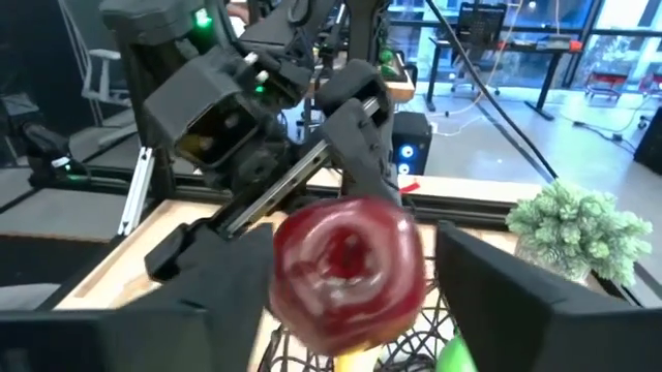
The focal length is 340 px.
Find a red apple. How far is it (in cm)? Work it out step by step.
Pixel: (348, 284)
Endpoints: (347, 198), (347, 350)
Span in pixels = 350 - 198 = 152 px
True span ≈ 6.2 cm
Depth = focal length * true span / span in pixels = 340 * 6.2 / 152 = 13.9 cm
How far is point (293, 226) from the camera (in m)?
0.148
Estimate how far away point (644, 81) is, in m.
3.638
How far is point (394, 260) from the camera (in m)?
0.135
